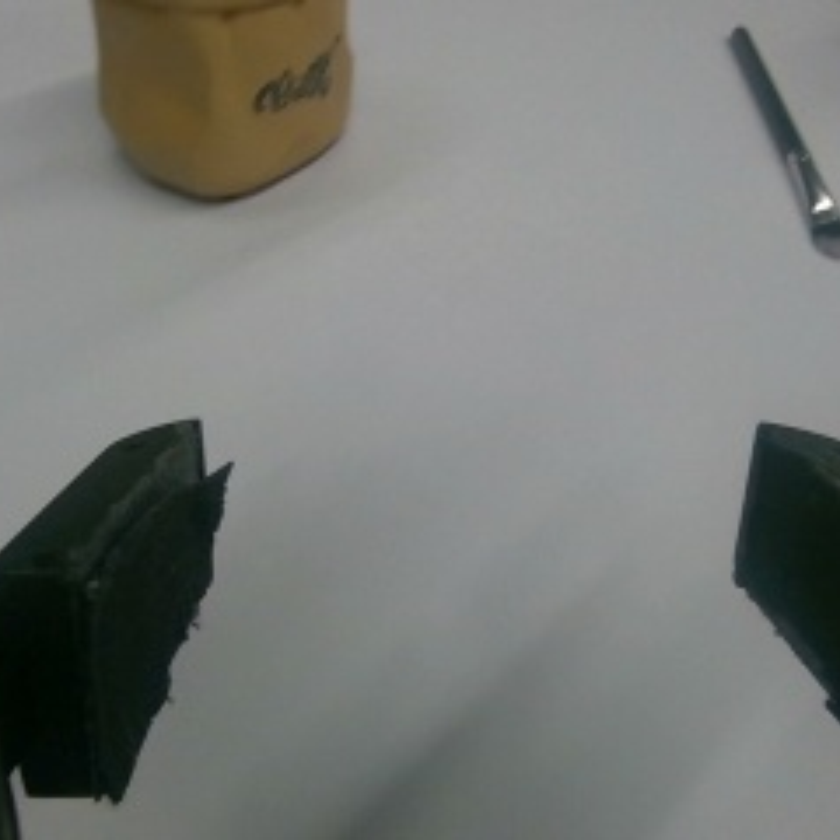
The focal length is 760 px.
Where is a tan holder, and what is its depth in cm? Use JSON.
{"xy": [225, 75], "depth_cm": 21.3}
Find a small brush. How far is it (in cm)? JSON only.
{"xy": [834, 239], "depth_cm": 26.6}
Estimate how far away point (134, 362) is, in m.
0.208
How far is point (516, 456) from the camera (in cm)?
19.8
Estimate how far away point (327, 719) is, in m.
0.155
